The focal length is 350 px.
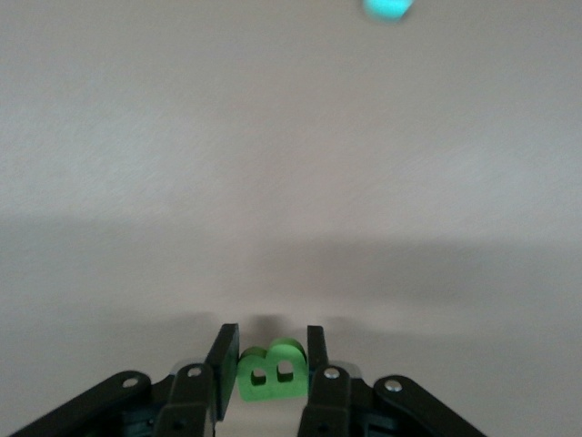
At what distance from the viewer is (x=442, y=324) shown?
0.608 ft

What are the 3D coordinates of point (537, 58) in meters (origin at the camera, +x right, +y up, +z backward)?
(0.126, 0.084, -0.180)

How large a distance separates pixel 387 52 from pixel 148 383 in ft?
0.591

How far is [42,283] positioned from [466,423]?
19.7 centimetres

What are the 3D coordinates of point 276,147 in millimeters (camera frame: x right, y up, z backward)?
(-9, 38, -179)

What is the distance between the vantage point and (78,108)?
176 millimetres

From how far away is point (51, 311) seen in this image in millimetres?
180

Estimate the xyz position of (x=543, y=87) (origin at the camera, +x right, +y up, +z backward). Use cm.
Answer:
(12.9, 7.0, -18.1)

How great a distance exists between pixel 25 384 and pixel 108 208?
0.101m

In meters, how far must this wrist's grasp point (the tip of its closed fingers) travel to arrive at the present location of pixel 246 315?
0.027

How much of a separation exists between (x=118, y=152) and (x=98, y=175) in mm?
15

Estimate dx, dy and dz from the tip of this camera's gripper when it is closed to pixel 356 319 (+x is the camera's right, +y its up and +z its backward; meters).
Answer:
(0.043, 0.012, -0.020)

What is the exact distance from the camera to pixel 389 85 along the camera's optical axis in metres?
0.179

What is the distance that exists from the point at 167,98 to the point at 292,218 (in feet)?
0.286

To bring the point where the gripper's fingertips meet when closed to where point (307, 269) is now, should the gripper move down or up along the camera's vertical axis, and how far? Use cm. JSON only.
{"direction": "up", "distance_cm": 3.8}

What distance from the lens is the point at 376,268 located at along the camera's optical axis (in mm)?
183

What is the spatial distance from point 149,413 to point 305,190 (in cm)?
11.6

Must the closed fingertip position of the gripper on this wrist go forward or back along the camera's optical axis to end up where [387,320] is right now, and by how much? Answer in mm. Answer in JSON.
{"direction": "forward", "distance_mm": 20}

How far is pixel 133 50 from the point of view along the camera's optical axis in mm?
175

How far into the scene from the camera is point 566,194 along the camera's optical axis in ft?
0.603

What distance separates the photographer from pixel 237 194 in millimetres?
180

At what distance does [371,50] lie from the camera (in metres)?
0.178
